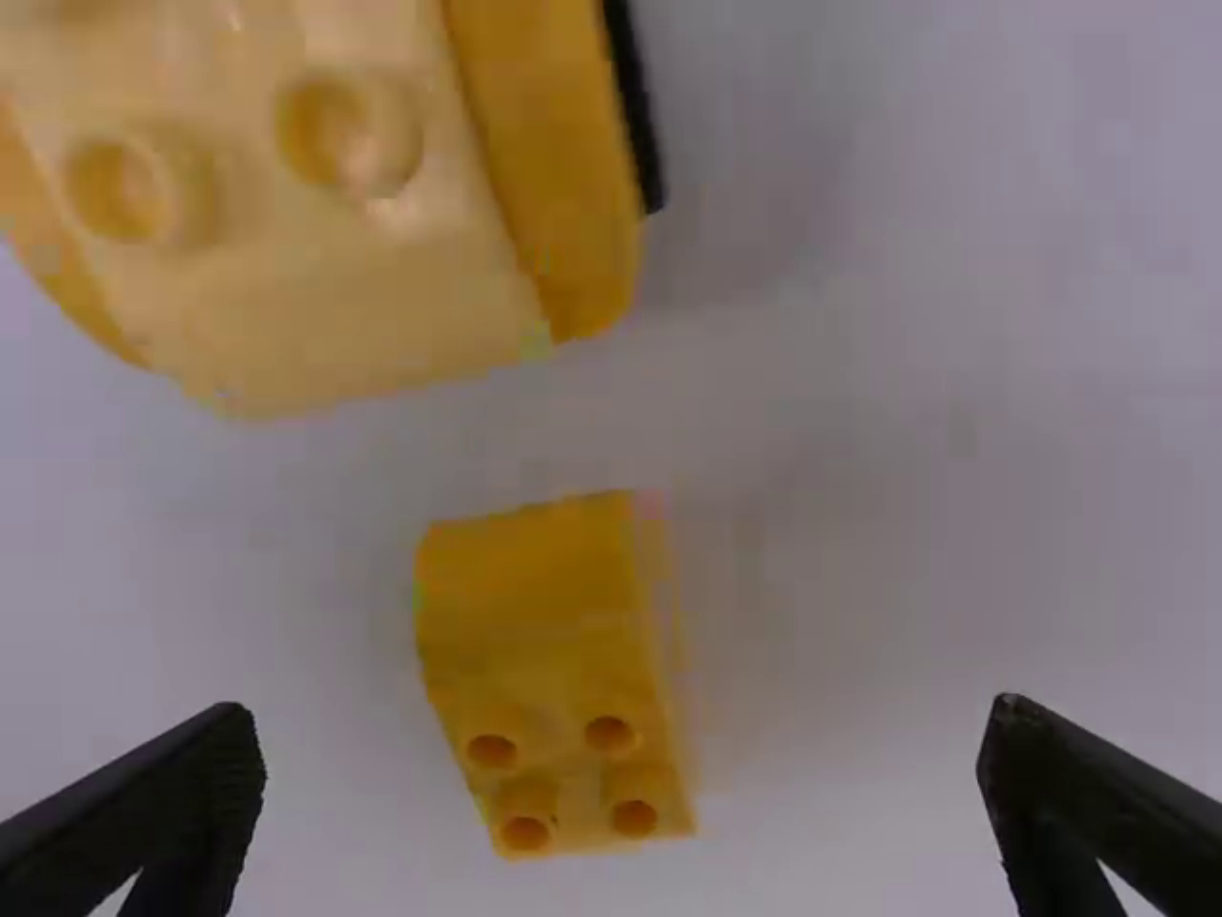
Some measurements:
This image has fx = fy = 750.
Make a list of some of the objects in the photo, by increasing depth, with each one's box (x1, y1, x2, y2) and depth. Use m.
- yellow toy block: [0, 0, 642, 416]; 0.057 m
- yellow toy block: [414, 491, 695, 860]; 0.097 m

